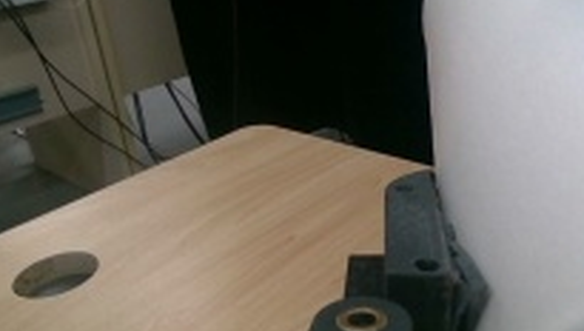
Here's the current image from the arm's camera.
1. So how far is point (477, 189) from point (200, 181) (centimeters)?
About 44cm apart.
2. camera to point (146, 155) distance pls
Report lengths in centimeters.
The depth is 177cm.
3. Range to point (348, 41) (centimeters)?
Estimated at 136cm.
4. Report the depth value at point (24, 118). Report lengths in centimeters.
It's 150cm away.
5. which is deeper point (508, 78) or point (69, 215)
Point (69, 215) is further.
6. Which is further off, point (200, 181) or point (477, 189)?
The more distant is point (200, 181).
